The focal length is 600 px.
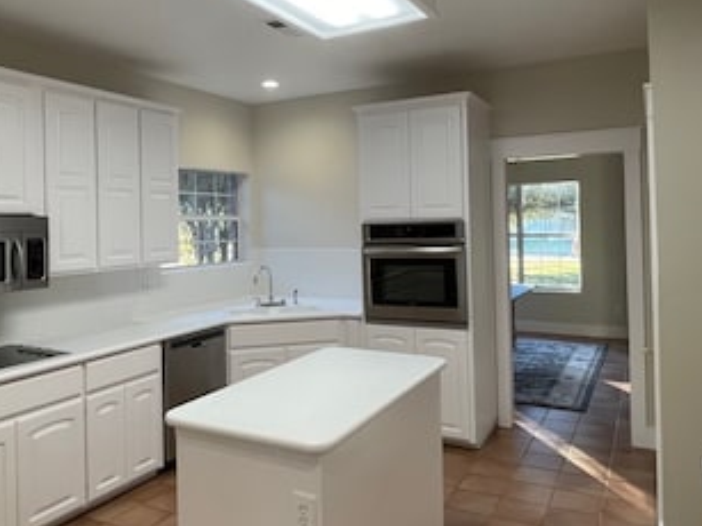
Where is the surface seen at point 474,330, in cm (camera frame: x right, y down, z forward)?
(81, 44, 412)

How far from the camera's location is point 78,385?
3069 mm

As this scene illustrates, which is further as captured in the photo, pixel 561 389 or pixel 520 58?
pixel 561 389

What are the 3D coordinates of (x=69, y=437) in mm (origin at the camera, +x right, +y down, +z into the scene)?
(-1437, 878, 3040)

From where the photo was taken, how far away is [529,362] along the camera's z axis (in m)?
6.53

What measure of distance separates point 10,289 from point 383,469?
2.06m

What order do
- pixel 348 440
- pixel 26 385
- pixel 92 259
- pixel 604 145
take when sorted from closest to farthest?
pixel 348 440 → pixel 26 385 → pixel 92 259 → pixel 604 145

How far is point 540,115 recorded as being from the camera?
4.32 metres

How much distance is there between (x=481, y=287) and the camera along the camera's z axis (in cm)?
426

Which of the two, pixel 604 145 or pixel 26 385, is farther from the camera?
pixel 604 145

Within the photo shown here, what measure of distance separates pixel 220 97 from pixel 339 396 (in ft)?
11.4

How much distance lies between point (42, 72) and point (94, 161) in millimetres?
638

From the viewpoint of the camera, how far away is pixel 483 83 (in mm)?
4480

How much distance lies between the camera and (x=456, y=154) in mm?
4008

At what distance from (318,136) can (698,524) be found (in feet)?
12.0

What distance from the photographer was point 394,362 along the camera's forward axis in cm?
278

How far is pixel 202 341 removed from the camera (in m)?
3.91

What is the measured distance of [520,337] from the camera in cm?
786

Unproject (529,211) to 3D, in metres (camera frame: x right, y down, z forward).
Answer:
(2.33, -0.71, 8.04)

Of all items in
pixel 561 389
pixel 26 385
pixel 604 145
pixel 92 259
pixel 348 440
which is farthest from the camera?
pixel 561 389

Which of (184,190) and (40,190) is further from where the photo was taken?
(184,190)

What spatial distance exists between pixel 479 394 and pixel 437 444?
148 cm

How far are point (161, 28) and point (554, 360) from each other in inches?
206
